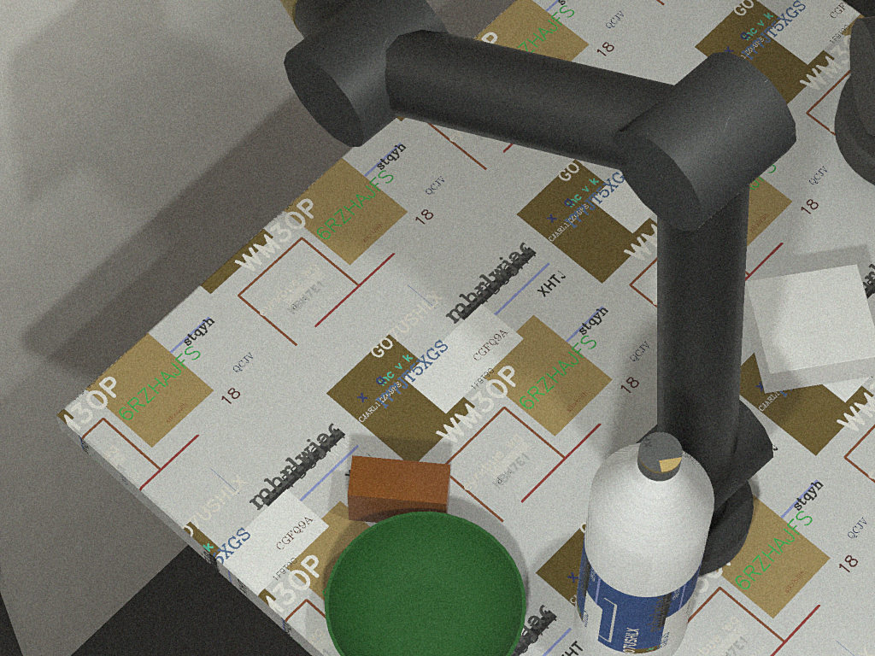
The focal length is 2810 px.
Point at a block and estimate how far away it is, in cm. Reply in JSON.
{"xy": [396, 488], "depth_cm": 218.9}
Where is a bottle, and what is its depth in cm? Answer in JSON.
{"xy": [643, 549], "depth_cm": 196.4}
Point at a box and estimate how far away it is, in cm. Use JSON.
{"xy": [810, 328], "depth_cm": 226.9}
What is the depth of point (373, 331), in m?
2.307
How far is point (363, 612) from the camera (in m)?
2.184
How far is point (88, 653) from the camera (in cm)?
316.1
